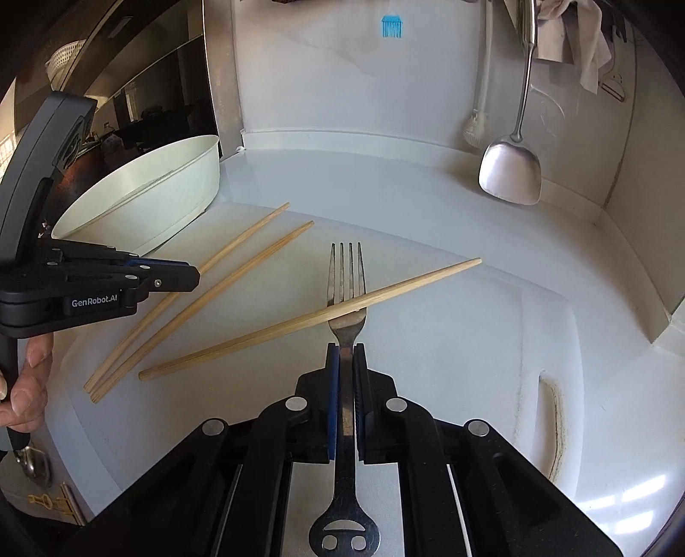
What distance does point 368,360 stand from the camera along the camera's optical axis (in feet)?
0.476

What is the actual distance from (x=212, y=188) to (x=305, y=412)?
316 mm

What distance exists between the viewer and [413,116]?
1.149ft

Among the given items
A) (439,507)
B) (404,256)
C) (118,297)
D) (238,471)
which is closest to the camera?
(439,507)

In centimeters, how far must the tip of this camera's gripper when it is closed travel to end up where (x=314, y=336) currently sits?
3.4

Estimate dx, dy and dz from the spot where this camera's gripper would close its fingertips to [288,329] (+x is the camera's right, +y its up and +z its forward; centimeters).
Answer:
(-3.4, 1.4, 2.5)

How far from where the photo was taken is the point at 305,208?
277mm

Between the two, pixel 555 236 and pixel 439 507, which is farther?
pixel 555 236

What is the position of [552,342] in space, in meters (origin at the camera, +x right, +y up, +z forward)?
(0.151, -0.036, 0.144)

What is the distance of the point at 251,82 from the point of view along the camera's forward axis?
0.385 meters

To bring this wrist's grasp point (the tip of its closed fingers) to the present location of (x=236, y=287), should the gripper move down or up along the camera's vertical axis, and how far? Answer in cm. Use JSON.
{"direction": "up", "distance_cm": 4.0}

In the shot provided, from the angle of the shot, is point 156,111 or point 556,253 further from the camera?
point 156,111

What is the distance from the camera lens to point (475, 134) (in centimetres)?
31.4

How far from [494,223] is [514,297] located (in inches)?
5.13

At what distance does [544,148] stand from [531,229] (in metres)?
0.180

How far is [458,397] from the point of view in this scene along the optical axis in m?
0.126

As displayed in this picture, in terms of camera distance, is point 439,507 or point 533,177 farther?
point 533,177

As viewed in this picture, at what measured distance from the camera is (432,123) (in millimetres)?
346

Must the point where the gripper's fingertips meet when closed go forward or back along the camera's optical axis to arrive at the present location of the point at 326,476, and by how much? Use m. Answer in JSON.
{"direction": "back", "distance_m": 0.028}

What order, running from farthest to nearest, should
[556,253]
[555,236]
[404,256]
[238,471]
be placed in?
[555,236]
[556,253]
[404,256]
[238,471]

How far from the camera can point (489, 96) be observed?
271 mm

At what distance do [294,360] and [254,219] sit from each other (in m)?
0.169

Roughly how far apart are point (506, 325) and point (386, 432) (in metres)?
0.133

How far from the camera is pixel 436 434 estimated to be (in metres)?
0.063

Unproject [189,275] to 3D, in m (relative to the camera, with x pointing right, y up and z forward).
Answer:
(-0.106, 0.012, 0.158)

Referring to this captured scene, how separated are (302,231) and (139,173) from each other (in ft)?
1.306

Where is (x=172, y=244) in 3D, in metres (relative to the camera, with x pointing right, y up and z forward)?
(-0.180, 0.051, 0.231)
